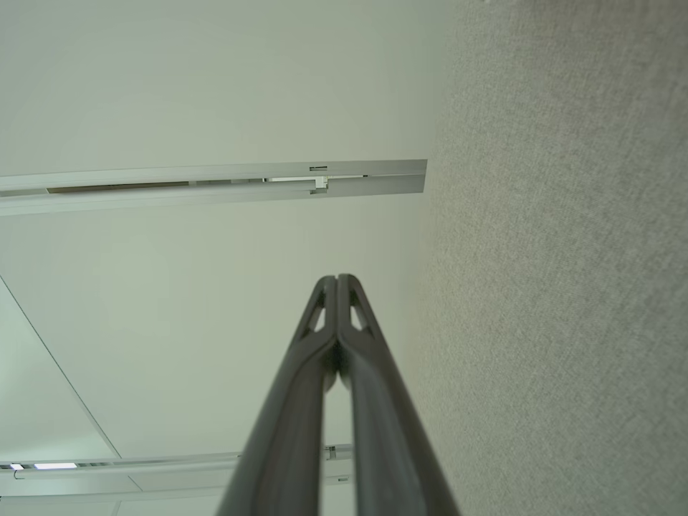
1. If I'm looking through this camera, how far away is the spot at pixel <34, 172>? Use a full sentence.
Along the camera's viewing axis, the spot at pixel <34, 172> is 65.5 centimeters out.
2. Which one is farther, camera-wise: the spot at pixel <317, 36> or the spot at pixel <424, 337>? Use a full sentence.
Between the spot at pixel <317, 36> and the spot at pixel <424, 337>, the one lying at greater depth is the spot at pixel <317, 36>.
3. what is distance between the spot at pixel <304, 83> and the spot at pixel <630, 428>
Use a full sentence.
Between the spot at pixel <304, 83> and the spot at pixel <630, 428>, the distance is 63.3 centimeters.
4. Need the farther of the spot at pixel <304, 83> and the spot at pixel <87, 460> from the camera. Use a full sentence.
In terms of distance to the camera, between the spot at pixel <304, 83> and the spot at pixel <87, 460> the larger belongs to the spot at pixel <87, 460>.
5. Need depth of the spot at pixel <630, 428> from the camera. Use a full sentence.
Looking through the camera, the spot at pixel <630, 428> is about 15.1 centimeters away.
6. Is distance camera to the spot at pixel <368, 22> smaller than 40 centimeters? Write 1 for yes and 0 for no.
0
